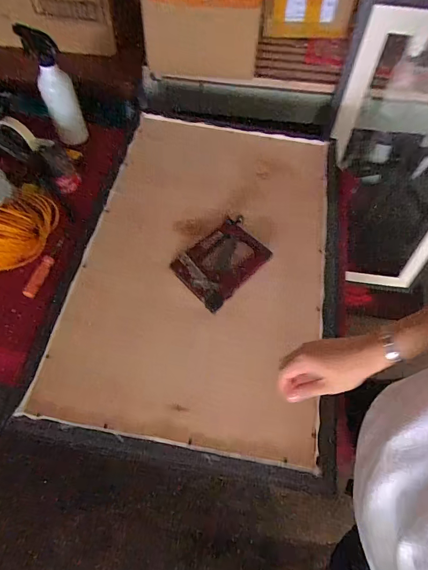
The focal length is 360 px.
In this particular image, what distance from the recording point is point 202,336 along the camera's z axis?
647 mm

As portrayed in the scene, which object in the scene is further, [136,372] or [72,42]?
[72,42]

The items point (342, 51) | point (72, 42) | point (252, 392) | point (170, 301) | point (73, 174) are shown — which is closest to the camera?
point (252, 392)

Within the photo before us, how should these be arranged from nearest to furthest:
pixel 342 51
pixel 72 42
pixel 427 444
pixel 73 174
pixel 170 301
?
pixel 427 444 → pixel 170 301 → pixel 73 174 → pixel 72 42 → pixel 342 51

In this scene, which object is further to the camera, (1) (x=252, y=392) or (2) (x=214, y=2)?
(2) (x=214, y=2)

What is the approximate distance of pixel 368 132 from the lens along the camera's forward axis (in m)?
1.131

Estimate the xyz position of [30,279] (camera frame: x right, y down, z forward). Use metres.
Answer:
(-0.345, -0.010, 0.682)

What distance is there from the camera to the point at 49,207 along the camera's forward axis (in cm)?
73.4

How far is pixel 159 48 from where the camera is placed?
104.0cm

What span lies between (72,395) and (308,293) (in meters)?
0.450

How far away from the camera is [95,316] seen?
65.9 cm

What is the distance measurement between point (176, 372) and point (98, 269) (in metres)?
0.256

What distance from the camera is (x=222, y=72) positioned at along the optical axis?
3.693 feet

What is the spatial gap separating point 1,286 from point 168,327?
0.317 metres

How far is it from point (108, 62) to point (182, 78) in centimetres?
22.5

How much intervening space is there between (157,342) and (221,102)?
2.634 feet

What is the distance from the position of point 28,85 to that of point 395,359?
116.6 centimetres

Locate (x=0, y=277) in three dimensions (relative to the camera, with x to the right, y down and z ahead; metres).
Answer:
(-0.395, -0.014, 0.668)

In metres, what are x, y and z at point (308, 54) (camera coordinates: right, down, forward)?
(0.269, -0.658, 1.056)

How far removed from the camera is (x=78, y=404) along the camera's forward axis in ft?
1.872

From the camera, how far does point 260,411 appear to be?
582mm

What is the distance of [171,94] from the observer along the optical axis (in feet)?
3.604

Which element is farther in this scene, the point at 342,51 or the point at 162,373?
the point at 342,51
